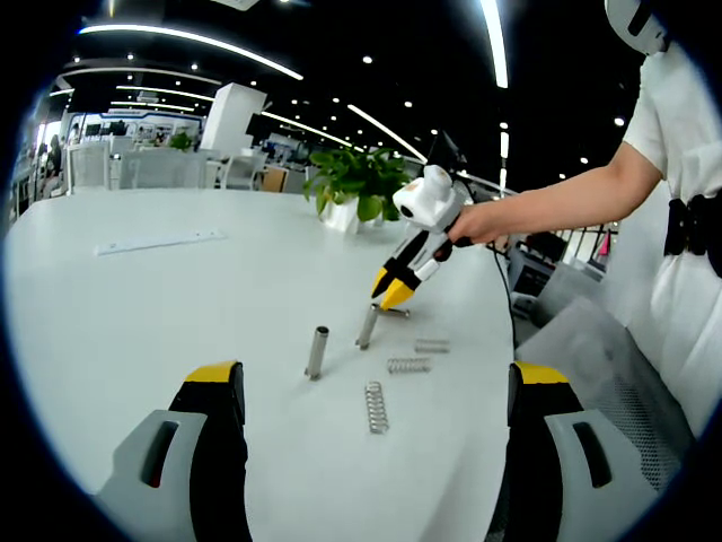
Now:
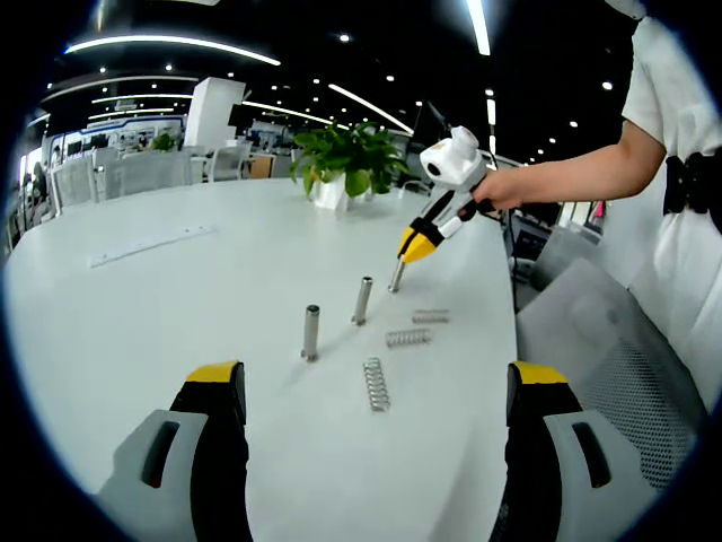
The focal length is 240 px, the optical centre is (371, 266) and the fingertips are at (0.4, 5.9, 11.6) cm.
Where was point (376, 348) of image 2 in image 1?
[377, 373]
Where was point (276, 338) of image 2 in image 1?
[282, 354]
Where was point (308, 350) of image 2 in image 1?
[312, 369]
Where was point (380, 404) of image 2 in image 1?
[379, 427]
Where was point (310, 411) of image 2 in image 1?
[311, 428]
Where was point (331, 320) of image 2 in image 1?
[335, 342]
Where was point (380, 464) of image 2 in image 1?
[375, 483]
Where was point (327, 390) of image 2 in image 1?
[329, 409]
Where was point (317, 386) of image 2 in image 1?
[319, 405]
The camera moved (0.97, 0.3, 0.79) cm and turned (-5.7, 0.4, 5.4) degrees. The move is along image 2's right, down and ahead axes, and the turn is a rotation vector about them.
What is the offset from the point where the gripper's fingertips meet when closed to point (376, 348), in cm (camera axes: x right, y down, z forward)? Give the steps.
Same point in image 1: (377, 373)
Lens distortion: small
Without the rotation = (377, 373) rotated by (5.7, -0.4, -5.4) degrees = (384, 345)
Shift in x = 384 - 376 = 8 px, too small to triangulate
Depth ≈ 24.3 cm
Right of the camera ≈ 0.5 cm
Down from the camera ≈ 8.6 cm
Offset = (right, down, depth) - fingertips = (0.5, 8.6, 24.3) - (0.4, 5.9, 11.6) = (0.1, 2.7, 12.7) cm
Is that point where the fingertips would close? no
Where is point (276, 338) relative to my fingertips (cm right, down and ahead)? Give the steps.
Same point in image 1: (282, 354)
Lens distortion: small
Without the rotation = (282, 354) rotated by (5.7, -0.4, -5.4) degrees = (290, 336)
Shift in x = 290 - 276 = 14 px
Pixels from centre = 290 - 371 = -81 px
Depth = (focal length × move right - pixels from centre × move ahead) / shift = (240 × 0.97 - (-81) × 0.79) / 14 = (232.8 - (-63.99)) / 14 = 296.79 / 14 = 21.2 cm
Right of the camera ≈ -9.2 cm
Down from the camera ≈ 6.9 cm
Offset = (right, down, depth) - fingertips = (-9.2, 6.9, 21.2) - (0.4, 5.9, 11.6) = (-9.6, 1.0, 9.6) cm
Is that point where the fingertips would close? no
